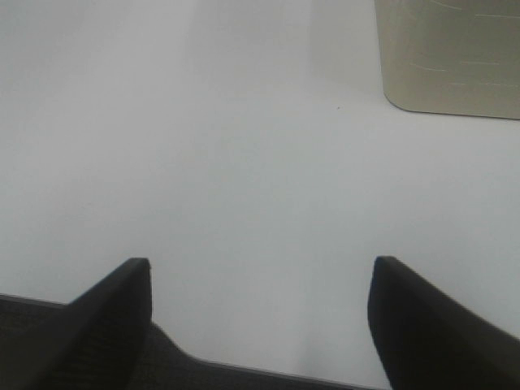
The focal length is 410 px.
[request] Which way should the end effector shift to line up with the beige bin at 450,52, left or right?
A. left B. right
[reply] B
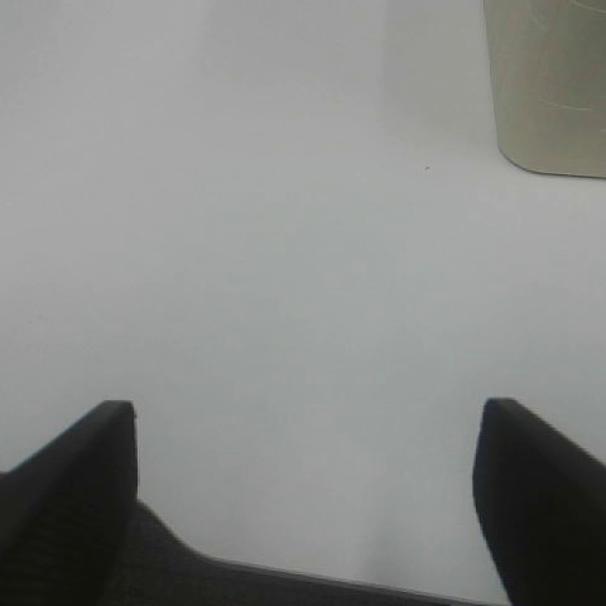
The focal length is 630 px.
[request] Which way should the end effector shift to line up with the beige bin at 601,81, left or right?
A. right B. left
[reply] A
